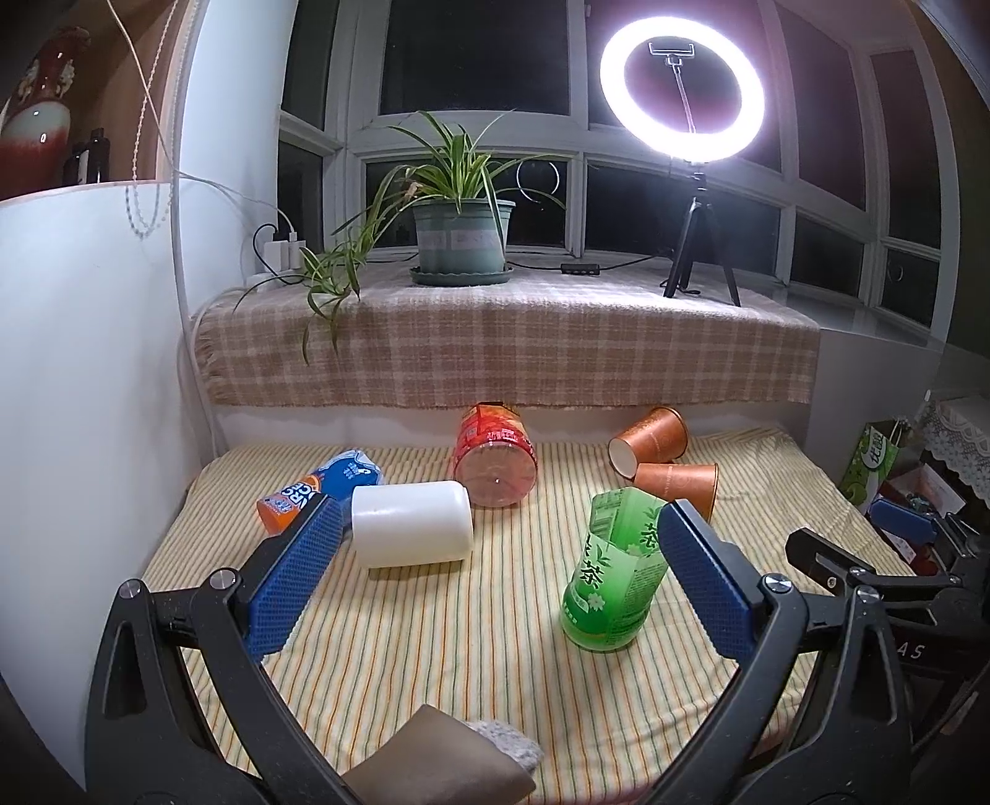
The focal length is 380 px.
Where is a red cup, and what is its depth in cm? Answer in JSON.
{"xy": [495, 462], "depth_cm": 36.5}
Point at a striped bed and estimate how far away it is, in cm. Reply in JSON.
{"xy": [434, 651], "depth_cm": 23.3}
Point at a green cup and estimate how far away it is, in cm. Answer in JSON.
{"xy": [613, 576], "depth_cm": 19.8}
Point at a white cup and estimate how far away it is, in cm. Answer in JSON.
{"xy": [412, 524], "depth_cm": 28.4}
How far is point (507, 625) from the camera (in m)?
0.259
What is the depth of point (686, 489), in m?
0.327
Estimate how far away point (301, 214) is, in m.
0.921
